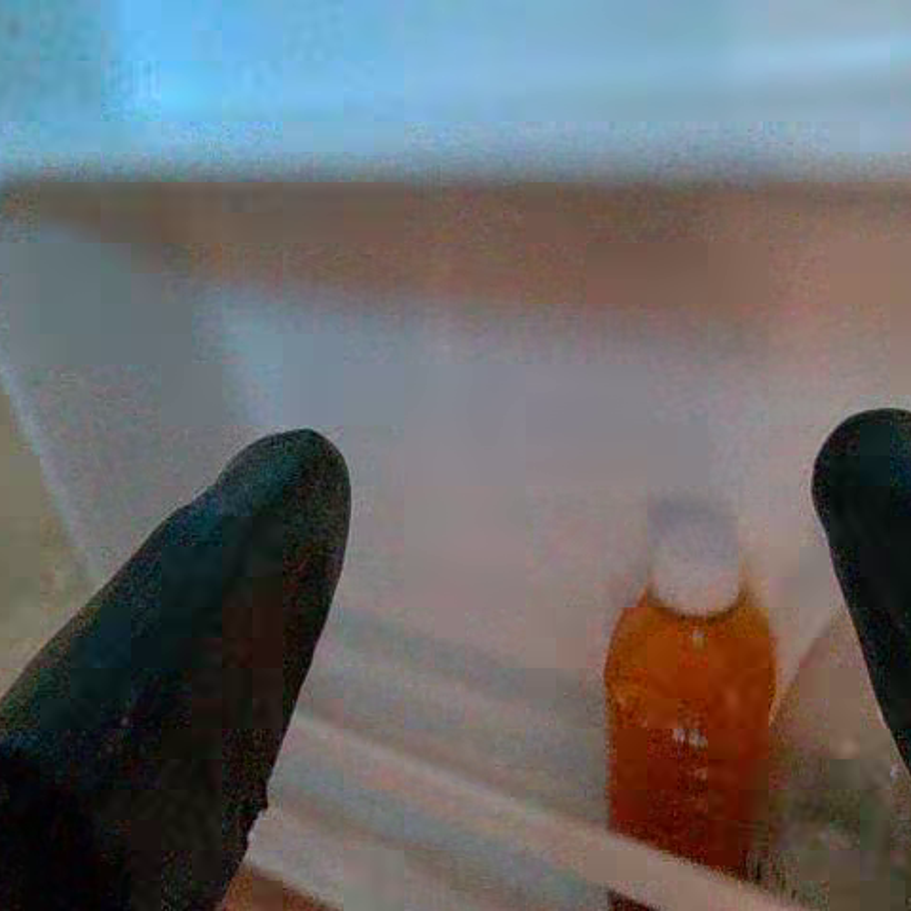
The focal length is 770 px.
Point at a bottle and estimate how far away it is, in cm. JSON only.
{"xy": [691, 650], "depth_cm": 22.8}
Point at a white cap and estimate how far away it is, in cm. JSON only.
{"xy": [697, 551], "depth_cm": 23.5}
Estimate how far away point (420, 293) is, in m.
0.26
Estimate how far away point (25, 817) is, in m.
0.05
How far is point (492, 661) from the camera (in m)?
0.32
